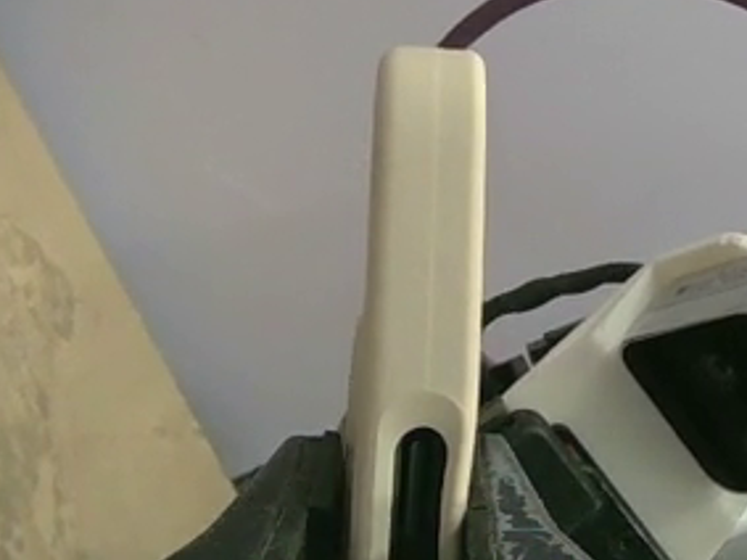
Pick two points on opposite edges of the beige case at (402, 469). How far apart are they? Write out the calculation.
Real span ≈ 1.2 cm
Endpoints: (349, 466), (470, 473)
Apparent span = √((470 - 349)² + (473 - 466)²) = 121 px
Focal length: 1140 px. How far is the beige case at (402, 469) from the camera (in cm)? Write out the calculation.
Distance from the camera = focal length · real span / apparent span = 1140 · 1.2 / 121 = 11.3 cm
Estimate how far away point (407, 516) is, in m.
0.107
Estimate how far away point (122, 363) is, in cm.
72.3
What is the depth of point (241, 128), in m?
0.783
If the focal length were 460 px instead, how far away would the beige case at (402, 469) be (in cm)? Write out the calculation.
Distance from the camera = focal length · real span / apparent span = 460 · 1.2 / 121 = 4.6 cm
